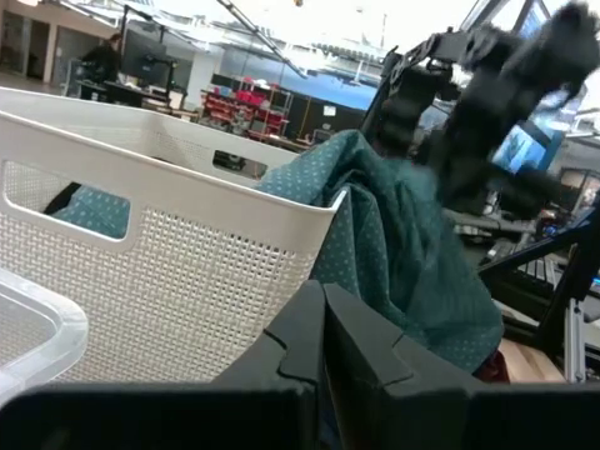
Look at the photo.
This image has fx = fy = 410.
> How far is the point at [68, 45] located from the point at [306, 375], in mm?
5421 mm
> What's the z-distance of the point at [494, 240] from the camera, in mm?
1114 mm
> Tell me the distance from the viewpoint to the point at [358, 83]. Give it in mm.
4753 mm
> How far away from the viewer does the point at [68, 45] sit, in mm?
4381 mm
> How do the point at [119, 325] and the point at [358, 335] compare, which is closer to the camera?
The point at [358, 335]
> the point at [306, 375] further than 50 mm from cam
Yes
